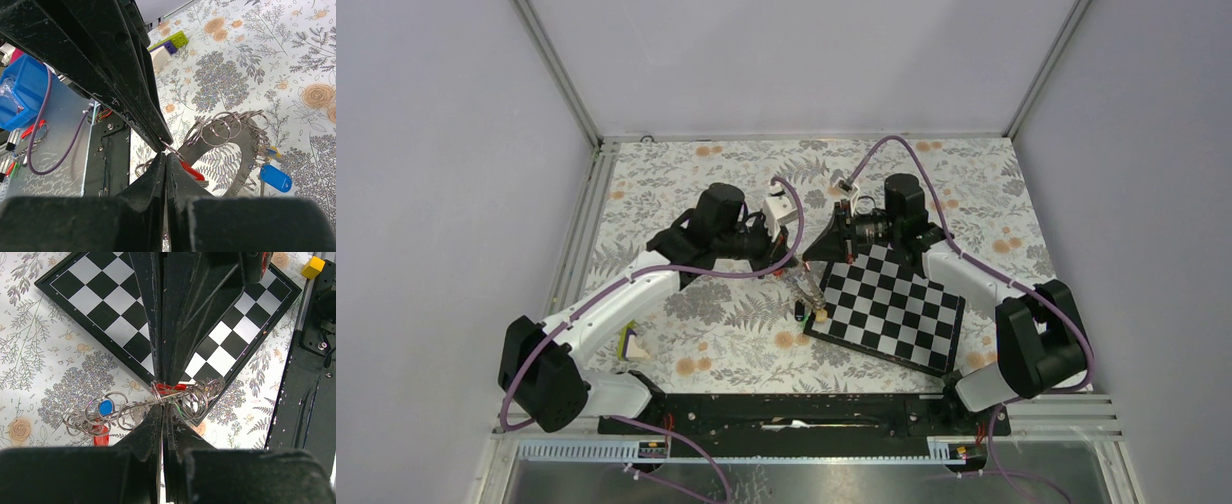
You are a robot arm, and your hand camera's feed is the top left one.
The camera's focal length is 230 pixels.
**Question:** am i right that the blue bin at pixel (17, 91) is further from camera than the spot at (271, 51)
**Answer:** Yes.

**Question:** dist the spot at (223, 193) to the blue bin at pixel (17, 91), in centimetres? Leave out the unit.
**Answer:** 68.8

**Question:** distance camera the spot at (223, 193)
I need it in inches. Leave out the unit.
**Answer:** 12.8

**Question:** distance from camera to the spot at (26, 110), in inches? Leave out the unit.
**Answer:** 28.0

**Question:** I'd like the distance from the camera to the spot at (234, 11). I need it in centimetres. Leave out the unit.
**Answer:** 48.6

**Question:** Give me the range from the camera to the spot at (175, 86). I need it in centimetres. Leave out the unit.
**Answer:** 47.9

